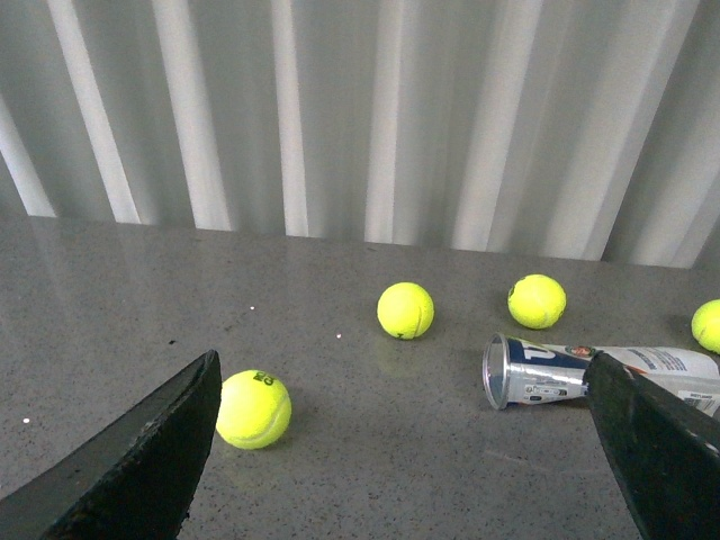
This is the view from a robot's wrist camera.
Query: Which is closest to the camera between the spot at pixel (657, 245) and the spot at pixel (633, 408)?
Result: the spot at pixel (633, 408)
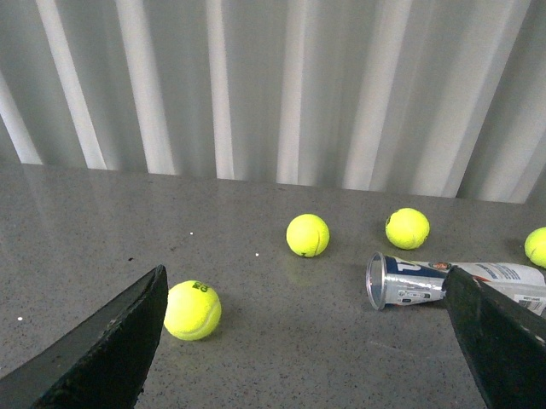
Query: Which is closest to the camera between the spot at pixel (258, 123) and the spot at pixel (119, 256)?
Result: the spot at pixel (119, 256)
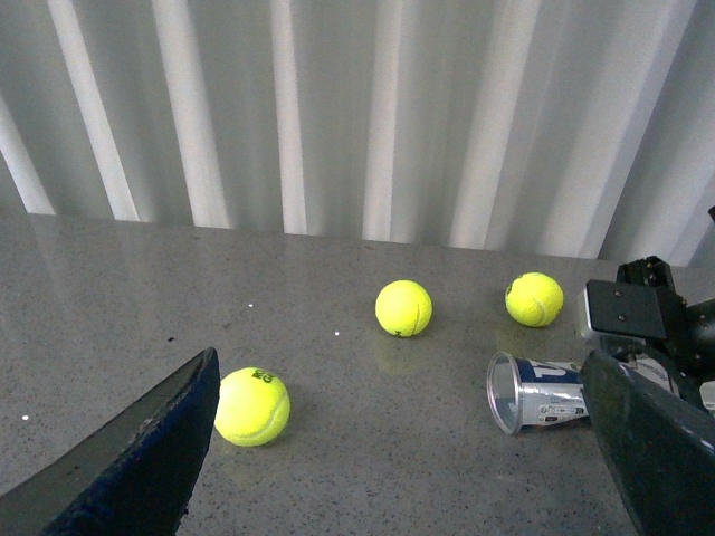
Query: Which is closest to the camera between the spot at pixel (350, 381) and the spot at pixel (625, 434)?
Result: the spot at pixel (625, 434)
